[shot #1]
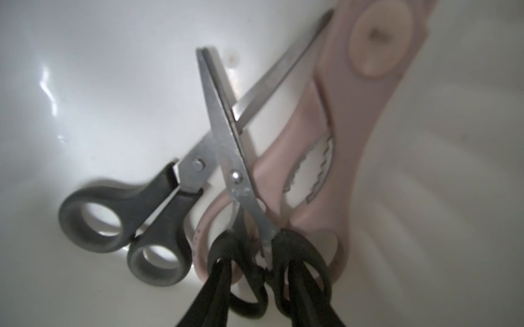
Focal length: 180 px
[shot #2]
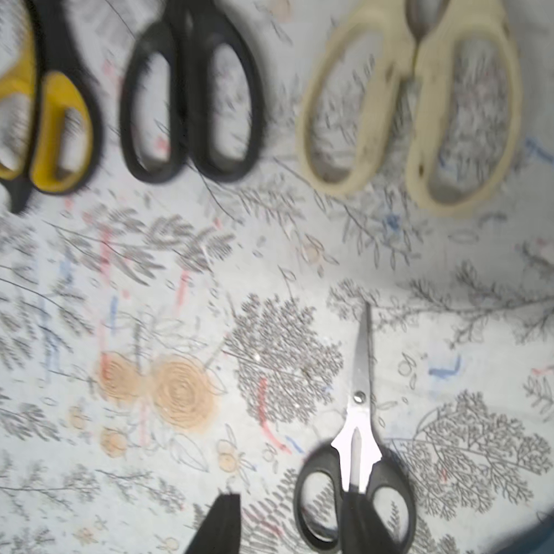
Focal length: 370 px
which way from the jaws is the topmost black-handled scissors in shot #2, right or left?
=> left
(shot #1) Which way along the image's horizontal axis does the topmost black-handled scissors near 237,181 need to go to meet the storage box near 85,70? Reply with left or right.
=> left
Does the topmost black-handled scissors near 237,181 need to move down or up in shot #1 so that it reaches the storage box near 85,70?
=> up
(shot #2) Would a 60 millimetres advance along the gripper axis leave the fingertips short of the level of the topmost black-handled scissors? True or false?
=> true
